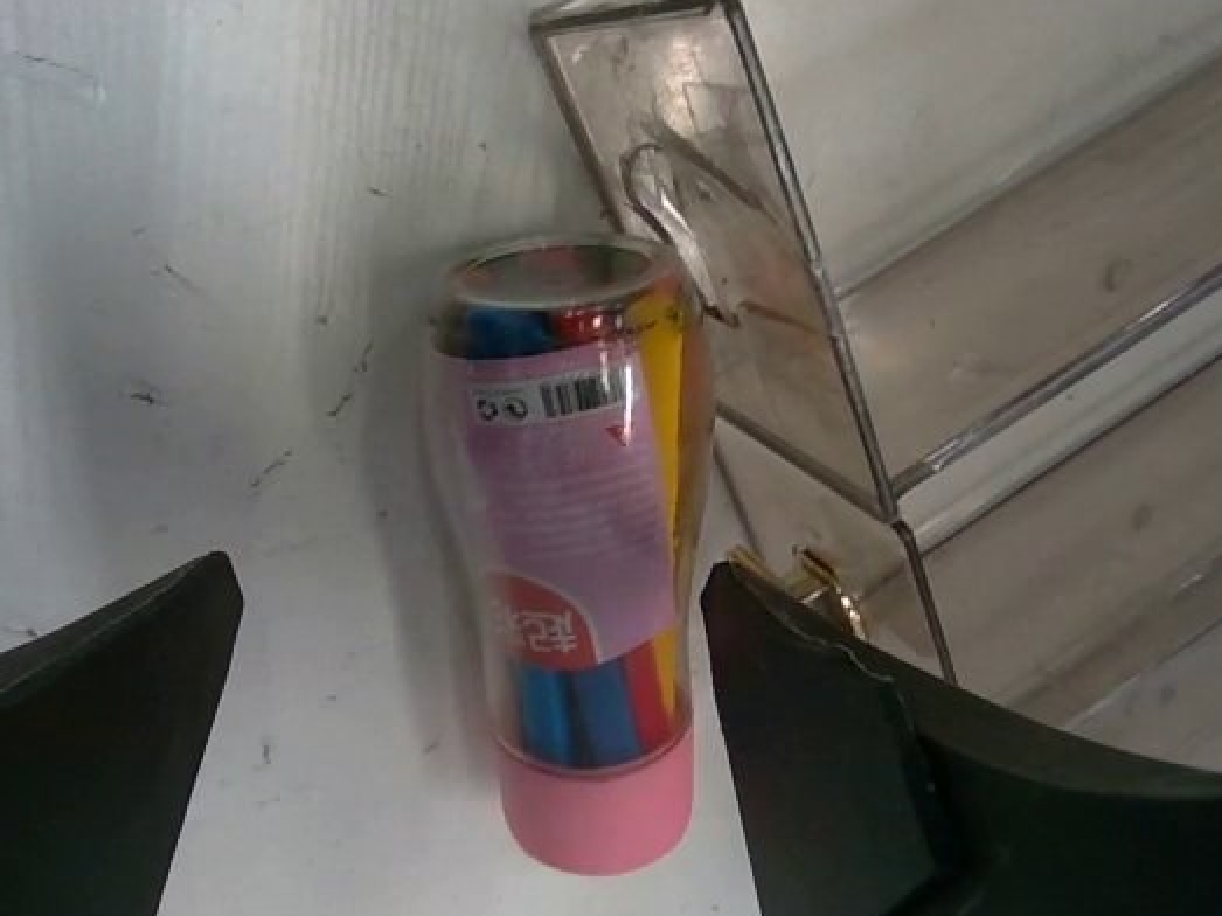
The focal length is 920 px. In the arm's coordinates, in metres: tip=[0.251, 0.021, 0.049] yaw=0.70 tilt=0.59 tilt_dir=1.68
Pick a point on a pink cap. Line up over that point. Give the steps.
Pink cap: pixel (589, 826)
Going straight down, the gripper lands at: (456, 565)
Error right in the image ≈ 0.021 m
Error up in the image ≈ -0.051 m
Image right, in the arm's axes = (cos(yaw), sin(yaw)) = (cos(0.70), sin(0.70)) = (0.765, 0.644)
Image up, in the arm's axes = (-sin(yaw), cos(yaw)) = (-0.644, 0.765)
Move = error right · image right + error up · image up = 0.021 · (0.765, 0.644) + (-0.051) · (-0.644, 0.765) = (0.049, -0.025) m
Target = tip + move = (0.251, 0.021) + (0.049, -0.025) = (0.300, -0.004) m
Distance to move = √(0.049² + (-0.025)²) = 0.055 m
Lined up before the move (within 0.02 m)? 0.055 ≥ 0.02, so no
